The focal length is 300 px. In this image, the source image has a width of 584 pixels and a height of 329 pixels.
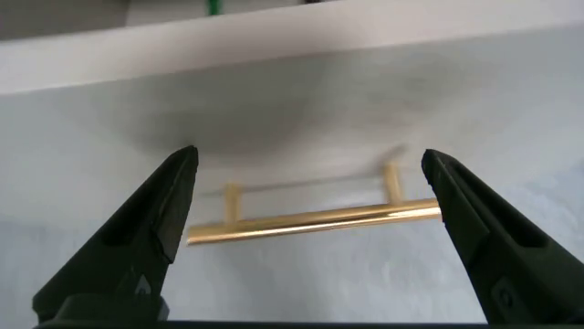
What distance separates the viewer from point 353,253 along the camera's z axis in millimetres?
363
